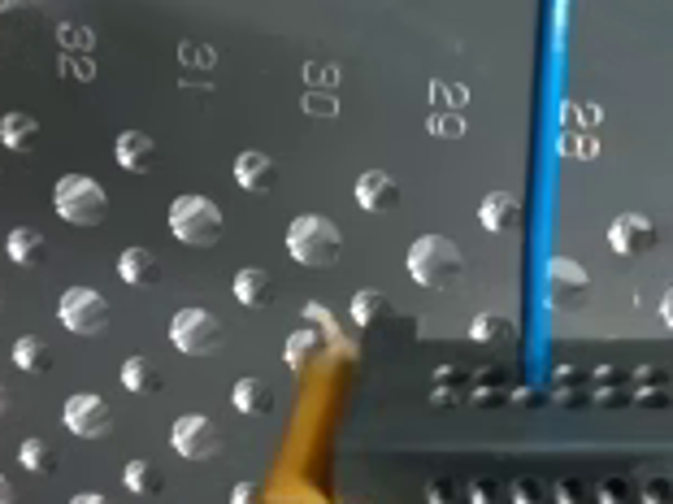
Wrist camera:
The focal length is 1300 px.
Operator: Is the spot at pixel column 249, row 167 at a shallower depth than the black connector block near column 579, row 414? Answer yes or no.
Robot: No.
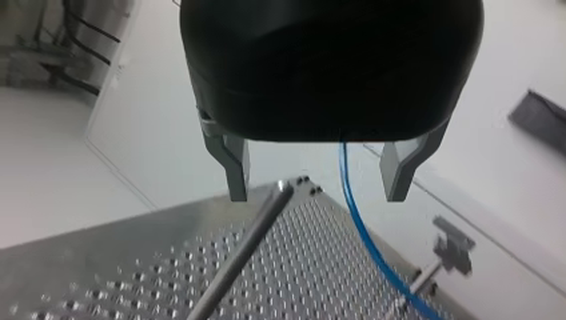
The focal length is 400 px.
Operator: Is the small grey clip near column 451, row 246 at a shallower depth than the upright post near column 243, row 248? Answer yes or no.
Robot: No.
